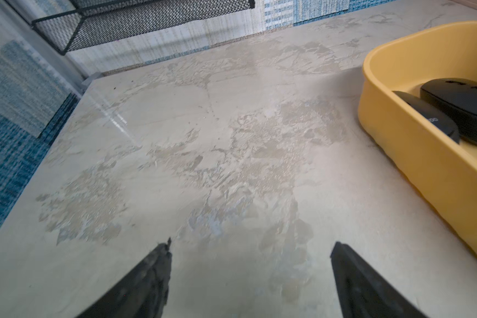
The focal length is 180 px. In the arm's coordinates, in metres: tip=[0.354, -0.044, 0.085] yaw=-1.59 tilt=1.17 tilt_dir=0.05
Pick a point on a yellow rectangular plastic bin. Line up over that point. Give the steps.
Yellow rectangular plastic bin: pixel (456, 49)
Going straight down, the gripper lands at: (269, 274)
Gap right in the image ≈ 0.227 m
Gap up in the image ≈ 0.191 m
Image right, in the arm's axes = (cos(yaw), sin(yaw)) = (cos(-1.59), sin(-1.59)) = (-0.019, -1.000)
Image up, in the arm's axes = (-sin(yaw), cos(yaw)) = (1.000, -0.019)
Move = gap right · image right + gap up · image up = 0.227 · (-0.019, -1.000) + 0.191 · (1.000, -0.019) = (0.187, -0.231) m
Goal = tip + move = (0.354, -0.044) + (0.187, -0.231) = (0.541, -0.275) m
Length of the move = √(0.187² + (-0.231)²) = 0.297 m
Already lined up (within 0.02 m)? 0.297 ≥ 0.02, so no
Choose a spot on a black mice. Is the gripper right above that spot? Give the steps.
Black mice: pixel (436, 117)
Going straight down, the gripper lands at: (269, 274)
Gap right in the image ≈ 0.163 m
Gap up in the image ≈ 0.106 m
Image right, in the arm's axes = (cos(yaw), sin(yaw)) = (cos(-1.59), sin(-1.59)) = (-0.019, -1.000)
Image up, in the arm's axes = (-sin(yaw), cos(yaw)) = (1.000, -0.019)
Move = gap right · image right + gap up · image up = 0.163 · (-0.019, -1.000) + 0.106 · (1.000, -0.019) = (0.103, -0.165) m
Goal = tip + move = (0.354, -0.044) + (0.103, -0.165) = (0.457, -0.209) m
Length of the move = √(0.103² + (-0.165)²) = 0.195 m
Lined up (within 0.02 m)? 0.195 ≥ 0.02, so no
